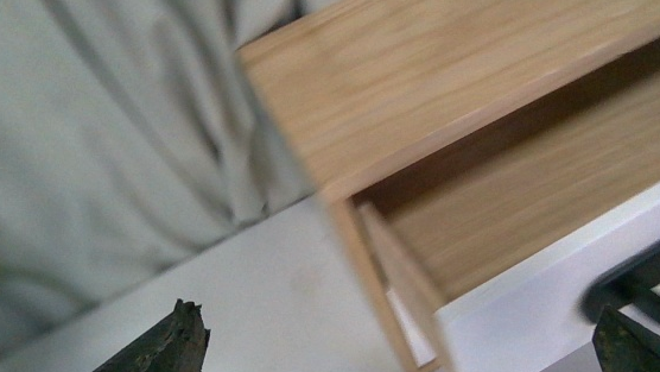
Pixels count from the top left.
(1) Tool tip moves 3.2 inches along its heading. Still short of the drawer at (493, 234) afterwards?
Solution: yes
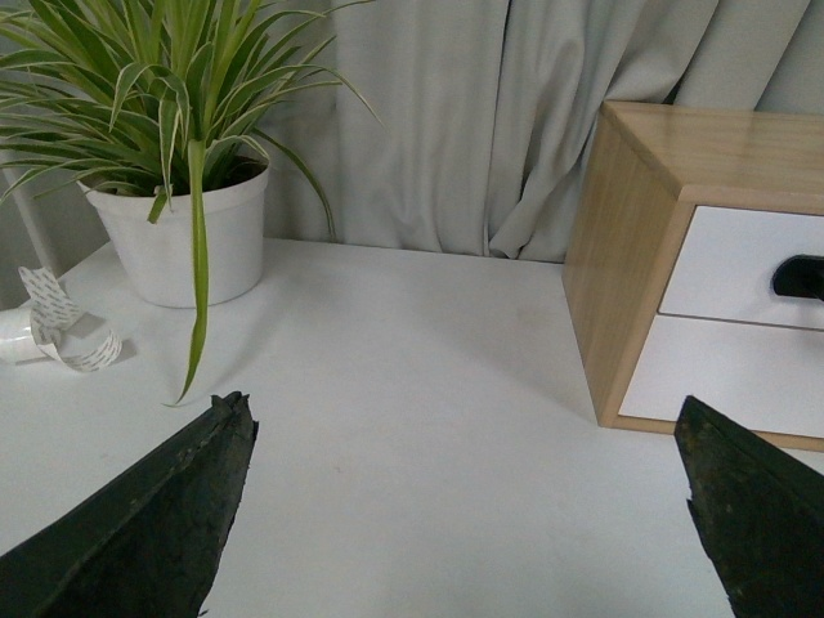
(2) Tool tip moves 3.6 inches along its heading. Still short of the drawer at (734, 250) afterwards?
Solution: yes
